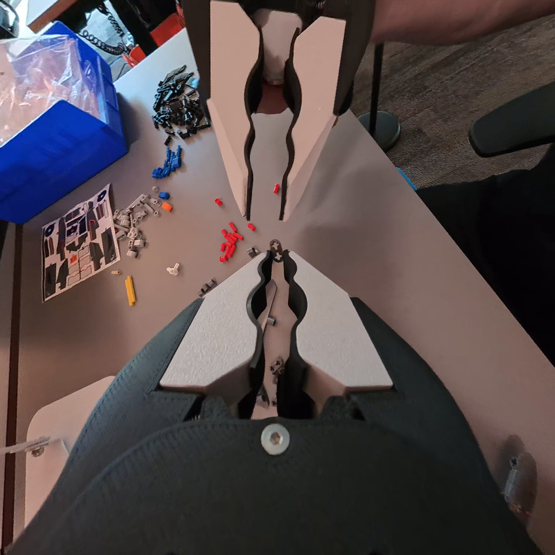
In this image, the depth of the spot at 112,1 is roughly 103 centimeters.
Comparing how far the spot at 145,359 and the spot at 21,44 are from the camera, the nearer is the spot at 145,359.
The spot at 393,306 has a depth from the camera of 21 centimeters.
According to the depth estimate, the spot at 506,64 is 100 centimeters from the camera.
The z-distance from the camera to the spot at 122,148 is 39 centimeters.
